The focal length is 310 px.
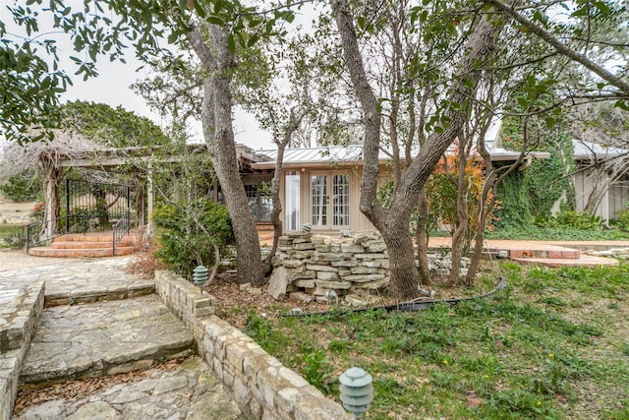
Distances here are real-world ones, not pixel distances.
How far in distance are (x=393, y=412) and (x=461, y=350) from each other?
1262mm

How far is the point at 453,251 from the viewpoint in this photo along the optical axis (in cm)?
498

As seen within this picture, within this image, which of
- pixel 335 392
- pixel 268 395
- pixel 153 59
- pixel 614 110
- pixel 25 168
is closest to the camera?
pixel 268 395

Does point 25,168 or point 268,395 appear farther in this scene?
point 25,168

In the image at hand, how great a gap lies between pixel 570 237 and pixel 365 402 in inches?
407

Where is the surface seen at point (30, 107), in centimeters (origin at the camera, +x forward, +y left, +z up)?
(230, 210, 76)

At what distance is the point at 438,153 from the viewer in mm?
3938

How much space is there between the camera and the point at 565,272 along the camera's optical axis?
569 centimetres

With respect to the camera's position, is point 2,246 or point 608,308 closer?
point 608,308

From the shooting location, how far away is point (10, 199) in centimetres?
1741

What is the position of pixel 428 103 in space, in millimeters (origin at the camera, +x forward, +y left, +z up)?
(5668, -2073, 1939)

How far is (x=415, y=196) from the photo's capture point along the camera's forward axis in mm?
4121

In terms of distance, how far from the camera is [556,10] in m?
3.55

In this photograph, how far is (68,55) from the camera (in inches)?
89.0

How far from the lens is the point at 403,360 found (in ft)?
9.70

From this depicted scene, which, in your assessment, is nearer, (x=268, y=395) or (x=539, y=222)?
(x=268, y=395)

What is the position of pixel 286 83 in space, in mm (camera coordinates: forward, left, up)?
(5688, 513, 2324)

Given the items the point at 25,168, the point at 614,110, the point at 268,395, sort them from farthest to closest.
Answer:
the point at 614,110, the point at 25,168, the point at 268,395

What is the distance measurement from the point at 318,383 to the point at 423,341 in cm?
137

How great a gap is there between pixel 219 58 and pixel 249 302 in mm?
3722

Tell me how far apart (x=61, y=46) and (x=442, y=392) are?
4.14m

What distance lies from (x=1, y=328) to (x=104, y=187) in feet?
38.0

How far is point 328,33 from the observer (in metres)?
5.03
